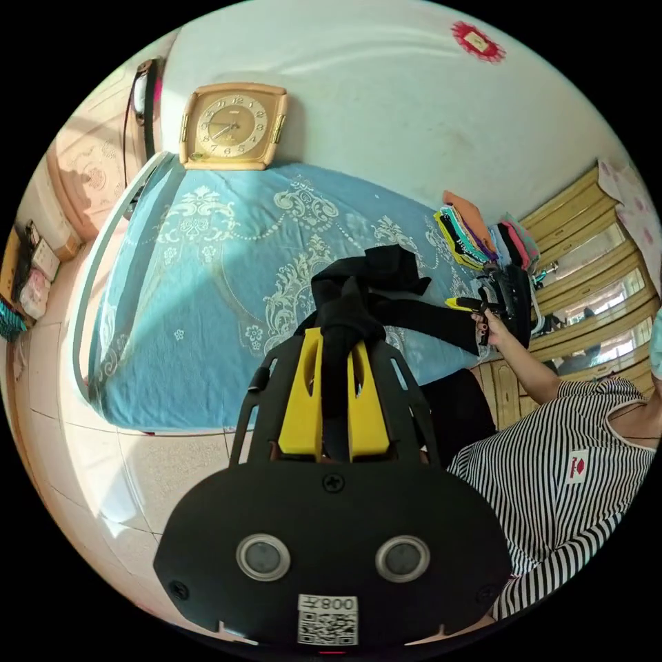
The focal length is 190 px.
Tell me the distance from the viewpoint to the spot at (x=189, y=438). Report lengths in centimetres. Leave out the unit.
93.7
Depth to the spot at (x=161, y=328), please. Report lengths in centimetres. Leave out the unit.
41.5
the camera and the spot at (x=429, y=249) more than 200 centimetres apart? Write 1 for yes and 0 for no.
0
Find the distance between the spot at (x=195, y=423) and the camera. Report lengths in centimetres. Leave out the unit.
41.2
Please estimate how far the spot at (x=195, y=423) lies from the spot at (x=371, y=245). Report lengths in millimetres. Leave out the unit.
936
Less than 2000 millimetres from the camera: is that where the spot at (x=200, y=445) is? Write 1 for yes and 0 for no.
1
